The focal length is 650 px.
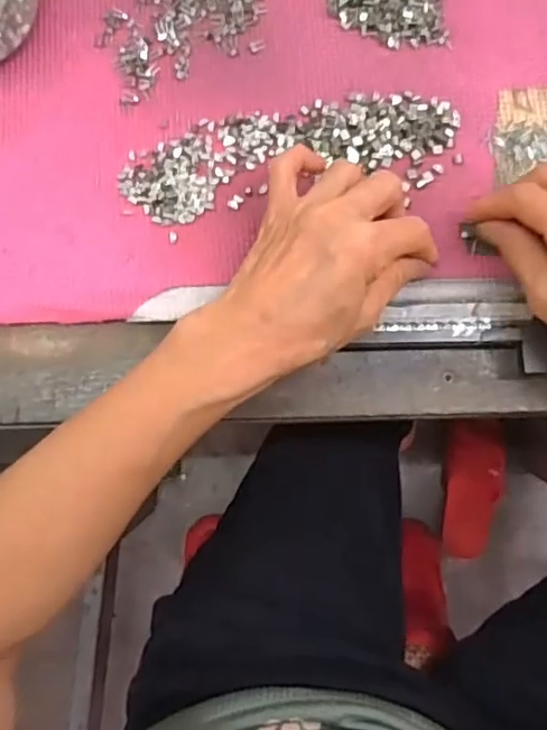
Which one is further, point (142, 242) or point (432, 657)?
point (432, 657)

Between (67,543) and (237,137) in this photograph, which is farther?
(237,137)

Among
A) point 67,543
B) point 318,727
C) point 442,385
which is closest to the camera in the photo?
point 67,543

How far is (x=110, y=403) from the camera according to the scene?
1.036ft

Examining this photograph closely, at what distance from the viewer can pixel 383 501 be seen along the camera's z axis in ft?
1.982

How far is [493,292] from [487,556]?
2.497ft

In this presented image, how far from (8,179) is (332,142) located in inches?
7.85

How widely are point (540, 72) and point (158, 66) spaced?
0.782 feet

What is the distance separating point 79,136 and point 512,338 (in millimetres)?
286

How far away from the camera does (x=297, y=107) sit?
389 mm

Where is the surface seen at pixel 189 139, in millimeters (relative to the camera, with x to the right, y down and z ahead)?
(-51, -138, 387)

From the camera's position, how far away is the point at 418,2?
0.381 m

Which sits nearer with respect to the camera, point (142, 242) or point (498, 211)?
point (498, 211)

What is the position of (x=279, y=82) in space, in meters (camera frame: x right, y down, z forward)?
(0.004, -0.177, 0.391)

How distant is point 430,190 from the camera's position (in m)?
0.378

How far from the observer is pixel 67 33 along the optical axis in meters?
0.401

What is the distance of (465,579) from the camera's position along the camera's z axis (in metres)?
1.021

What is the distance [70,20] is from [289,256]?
23.6cm

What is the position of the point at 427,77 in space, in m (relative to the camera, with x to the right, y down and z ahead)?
(0.096, -0.179, 0.386)

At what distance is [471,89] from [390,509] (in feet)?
1.242

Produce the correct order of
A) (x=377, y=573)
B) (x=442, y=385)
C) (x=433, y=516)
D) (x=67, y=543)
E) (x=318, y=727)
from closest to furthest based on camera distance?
1. (x=67, y=543)
2. (x=442, y=385)
3. (x=318, y=727)
4. (x=377, y=573)
5. (x=433, y=516)

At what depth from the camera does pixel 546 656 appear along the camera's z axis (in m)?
0.542

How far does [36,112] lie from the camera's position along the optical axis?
1.312 feet
